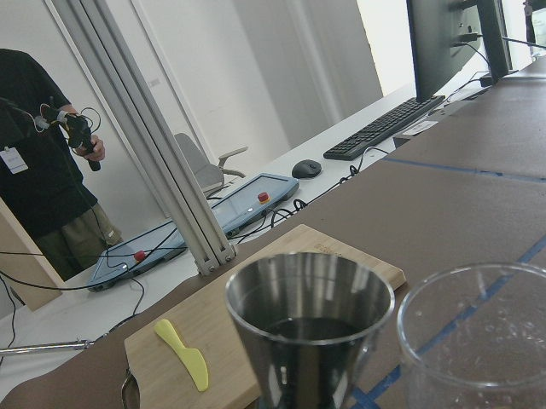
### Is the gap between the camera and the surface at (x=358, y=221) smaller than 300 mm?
no

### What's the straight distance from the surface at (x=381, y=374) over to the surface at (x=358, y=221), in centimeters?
29.5 cm

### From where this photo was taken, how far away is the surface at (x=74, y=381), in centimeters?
55.9 cm

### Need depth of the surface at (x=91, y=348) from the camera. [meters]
0.620 m

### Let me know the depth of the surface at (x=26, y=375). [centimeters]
84.0 cm

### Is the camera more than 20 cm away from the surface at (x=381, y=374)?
yes

